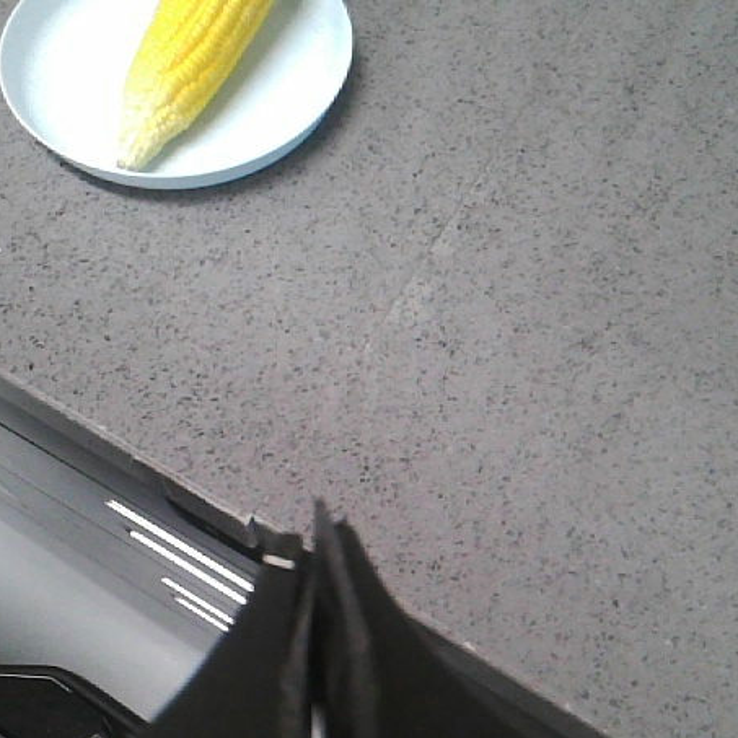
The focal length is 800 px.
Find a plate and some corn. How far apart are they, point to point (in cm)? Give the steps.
Plate: at (67, 49), depth ≈ 44.0 cm
Corn: at (194, 44), depth ≈ 39.1 cm
Gap in the image plane ≈ 7.8 cm
Depth gap = 44.0 - 39.1 = 4.9 cm
Total distance = √(gap in the image plane² + depth gap²) = √(7.8² + 4.9²) = 9.2 cm
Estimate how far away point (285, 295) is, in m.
0.372
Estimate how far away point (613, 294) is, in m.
0.371
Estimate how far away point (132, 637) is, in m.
1.105
